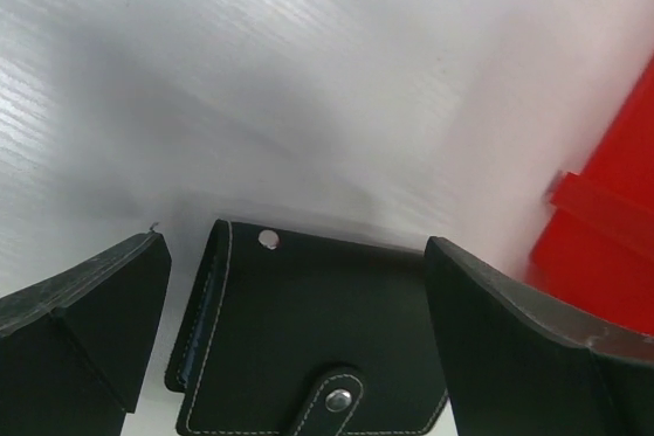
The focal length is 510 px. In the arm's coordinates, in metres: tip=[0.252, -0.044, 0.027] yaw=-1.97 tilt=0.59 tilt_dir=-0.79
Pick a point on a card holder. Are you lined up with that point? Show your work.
Card holder: at (304, 366)
Spot straight below the gripper: (279, 213)
Gap right in the picture ≈ 0.004 m
Gap up in the picture ≈ -0.051 m
Picture right, in the arm's axes = (cos(yaw), sin(yaw)) = (cos(-1.97), sin(-1.97)) = (-0.389, -0.921)
Picture up, in the arm's axes = (-sin(yaw), cos(yaw)) = (0.921, -0.389)
Move = gap right × picture right + gap up × picture up = 0.004 × (-0.389, -0.921) + (-0.051) × (0.921, -0.389) = (-0.049, 0.016) m
New position = tip + move = (0.252, -0.044) + (-0.049, 0.016) = (0.203, -0.028) m
Distance to move = √((-0.049)² + 0.016²) = 0.052 m
Lined up (within 0.02 m)? 0.052 ≥ 0.02, so no
